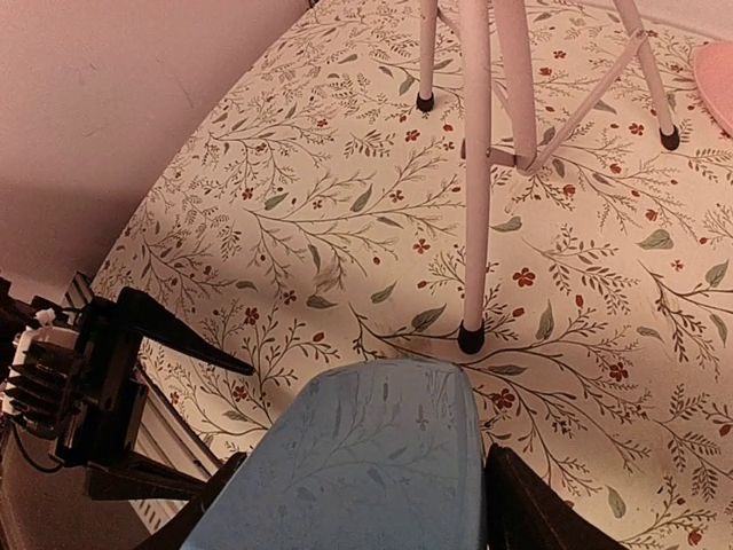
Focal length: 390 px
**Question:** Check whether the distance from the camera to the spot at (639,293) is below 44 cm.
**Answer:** Yes

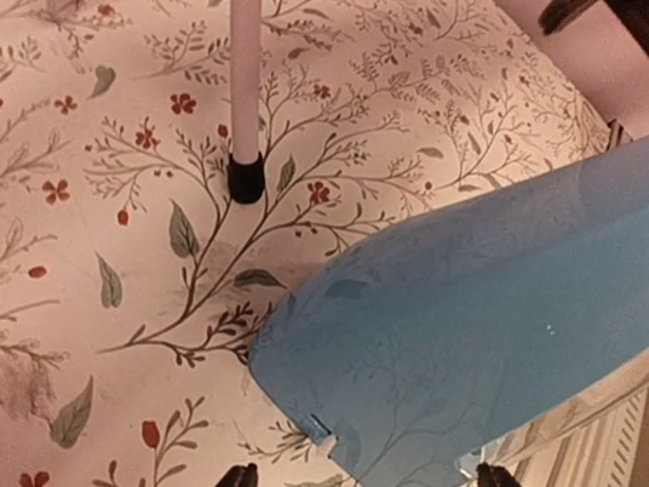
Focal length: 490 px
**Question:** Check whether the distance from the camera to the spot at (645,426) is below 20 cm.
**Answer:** No

